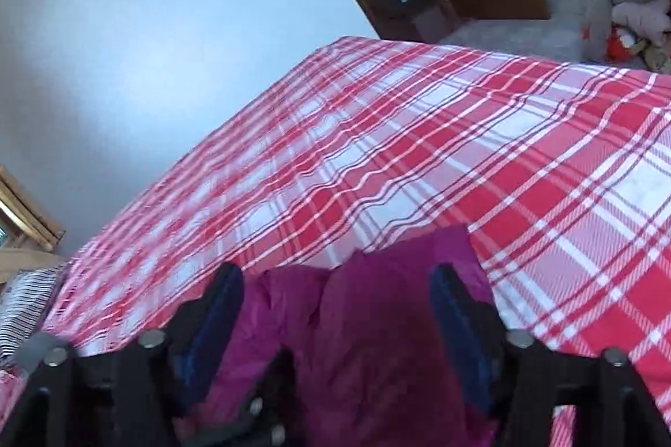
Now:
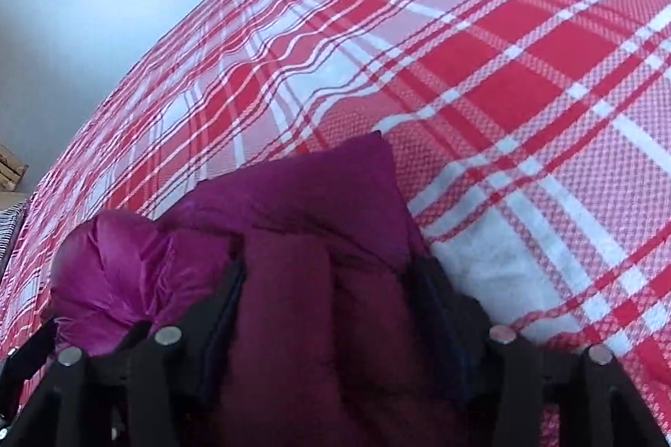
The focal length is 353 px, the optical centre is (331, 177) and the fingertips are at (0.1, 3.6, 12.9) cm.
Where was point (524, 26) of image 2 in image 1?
[517, 182]
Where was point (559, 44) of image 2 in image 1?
[535, 195]
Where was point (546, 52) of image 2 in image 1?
[527, 200]
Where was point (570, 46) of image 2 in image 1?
[541, 196]
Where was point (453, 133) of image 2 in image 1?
[474, 249]
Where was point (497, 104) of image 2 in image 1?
[497, 233]
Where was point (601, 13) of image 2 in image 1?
[564, 170]
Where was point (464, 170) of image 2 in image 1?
[479, 269]
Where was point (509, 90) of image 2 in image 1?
[504, 225]
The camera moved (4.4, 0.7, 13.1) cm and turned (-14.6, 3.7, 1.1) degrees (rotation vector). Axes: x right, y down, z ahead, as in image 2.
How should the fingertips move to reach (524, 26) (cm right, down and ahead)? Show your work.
In image 1: (517, 182)
Lens distortion: too large to triangulate
Depth ~ 16.4 cm
Right of the camera ~ 11.0 cm
Down from the camera ~ -8.6 cm
Offset = (right, down, depth) - fingertips = (11.0, -8.6, 16.4) - (0.1, 3.6, 12.9) = (10.9, -12.2, 3.5) cm
Would closing now pinch that exact spot? no
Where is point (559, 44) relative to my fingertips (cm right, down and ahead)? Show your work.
In image 1: (535, 195)
Lens distortion: too large to triangulate
Depth ~ 14.2 cm
Right of the camera ~ 11.6 cm
Down from the camera ~ -6.8 cm
Offset = (right, down, depth) - fingertips = (11.6, -6.8, 14.2) - (0.1, 3.6, 12.9) = (11.5, -10.4, 1.3) cm
Would closing now pinch that exact spot? no
